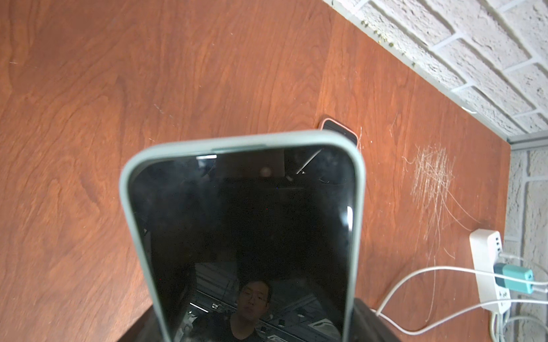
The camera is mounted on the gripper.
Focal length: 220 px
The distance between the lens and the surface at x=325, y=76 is 36.1 centimeters.
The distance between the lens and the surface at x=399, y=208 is 41.0 centimeters.
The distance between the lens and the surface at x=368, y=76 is 40.1 centimeters.
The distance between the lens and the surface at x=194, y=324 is 8.1 centimeters.
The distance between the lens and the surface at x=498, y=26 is 39.1 centimeters.
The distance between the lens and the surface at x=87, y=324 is 20.7 centimeters.
